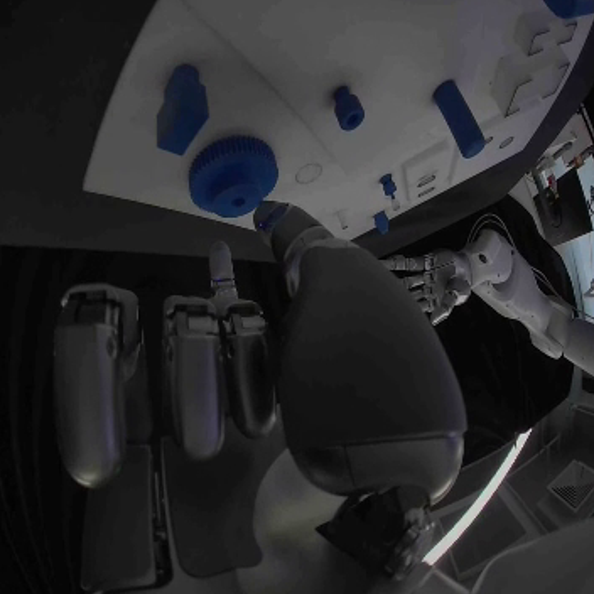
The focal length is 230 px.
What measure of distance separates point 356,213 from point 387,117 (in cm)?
18.0

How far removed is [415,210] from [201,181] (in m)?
0.379

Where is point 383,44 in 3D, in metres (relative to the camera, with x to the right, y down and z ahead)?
(0.040, -0.085, 0.070)

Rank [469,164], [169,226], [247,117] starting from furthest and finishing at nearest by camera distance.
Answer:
[469,164] → [169,226] → [247,117]

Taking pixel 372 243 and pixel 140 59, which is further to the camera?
pixel 372 243

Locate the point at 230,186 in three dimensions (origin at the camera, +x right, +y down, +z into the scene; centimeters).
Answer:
(-4.1, -5.4, 12.9)

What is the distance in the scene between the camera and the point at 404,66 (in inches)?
3.23

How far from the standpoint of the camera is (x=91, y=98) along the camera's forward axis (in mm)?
59

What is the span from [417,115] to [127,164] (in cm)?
18.1

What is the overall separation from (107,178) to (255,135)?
0.310ft

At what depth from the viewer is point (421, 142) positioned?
0.576ft

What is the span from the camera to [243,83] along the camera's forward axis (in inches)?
3.39

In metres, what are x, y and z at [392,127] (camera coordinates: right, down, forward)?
(0.064, -0.087, 0.125)

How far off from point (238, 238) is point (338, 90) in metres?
0.190

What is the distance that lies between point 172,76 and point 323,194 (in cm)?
16.9

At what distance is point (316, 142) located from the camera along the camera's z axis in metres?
0.143

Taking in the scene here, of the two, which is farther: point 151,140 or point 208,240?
point 208,240

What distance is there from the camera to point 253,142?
0.396ft

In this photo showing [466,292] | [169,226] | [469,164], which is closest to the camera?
[169,226]

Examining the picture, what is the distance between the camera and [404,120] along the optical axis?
0.396 feet

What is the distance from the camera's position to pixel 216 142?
0.370 ft

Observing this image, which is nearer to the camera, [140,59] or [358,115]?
[140,59]

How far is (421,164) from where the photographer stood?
0.196 m
